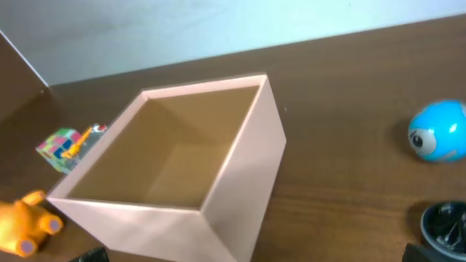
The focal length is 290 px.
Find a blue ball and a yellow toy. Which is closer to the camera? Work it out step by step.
Blue ball: at (445, 127), depth ≈ 26.1 cm
Yellow toy: at (12, 226), depth ≈ 35.6 cm
Compare the depths: 26.1 < 35.6
Answer: blue ball
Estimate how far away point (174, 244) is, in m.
0.27
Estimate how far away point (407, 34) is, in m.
0.49
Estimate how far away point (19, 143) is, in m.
0.69
